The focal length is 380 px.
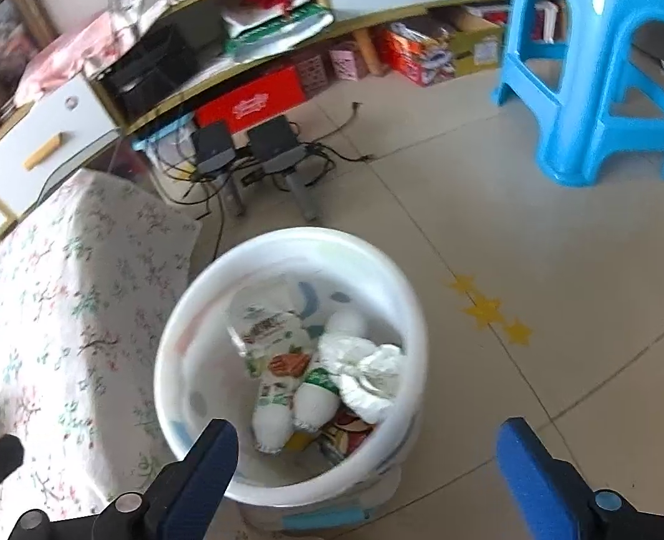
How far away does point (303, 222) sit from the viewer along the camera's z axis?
2.392 feet

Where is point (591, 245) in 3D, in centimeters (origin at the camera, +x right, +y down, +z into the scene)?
(44.9, -5.8, 56.1)

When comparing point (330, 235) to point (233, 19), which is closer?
point (330, 235)

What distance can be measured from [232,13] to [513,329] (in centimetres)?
92.4

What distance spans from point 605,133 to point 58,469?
2.864 feet

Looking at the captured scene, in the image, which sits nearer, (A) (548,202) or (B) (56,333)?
(B) (56,333)

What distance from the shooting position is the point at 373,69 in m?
0.978

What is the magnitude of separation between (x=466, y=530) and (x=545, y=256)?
0.444 meters

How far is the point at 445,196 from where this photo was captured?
2.258ft

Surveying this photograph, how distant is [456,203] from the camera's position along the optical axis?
674mm

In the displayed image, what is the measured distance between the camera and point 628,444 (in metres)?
0.372

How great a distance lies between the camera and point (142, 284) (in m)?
0.430

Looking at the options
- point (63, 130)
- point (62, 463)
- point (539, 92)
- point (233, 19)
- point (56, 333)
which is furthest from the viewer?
point (233, 19)

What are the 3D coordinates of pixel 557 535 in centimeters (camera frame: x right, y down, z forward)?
(4.6, 5.3, 5.4)

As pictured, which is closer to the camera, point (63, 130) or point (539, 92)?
point (539, 92)

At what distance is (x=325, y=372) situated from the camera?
1.017ft

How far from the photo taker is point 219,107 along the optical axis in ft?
2.974

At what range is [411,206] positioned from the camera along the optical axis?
2.266 ft

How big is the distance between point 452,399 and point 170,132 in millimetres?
878

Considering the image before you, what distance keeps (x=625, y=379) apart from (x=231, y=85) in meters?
1.054

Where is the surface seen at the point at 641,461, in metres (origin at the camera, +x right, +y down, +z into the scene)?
(0.426, 0.252, 0.352)

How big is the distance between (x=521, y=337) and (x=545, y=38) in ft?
3.697

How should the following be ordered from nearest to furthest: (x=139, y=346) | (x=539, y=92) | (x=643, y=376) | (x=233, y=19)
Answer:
(x=139, y=346) < (x=643, y=376) < (x=539, y=92) < (x=233, y=19)
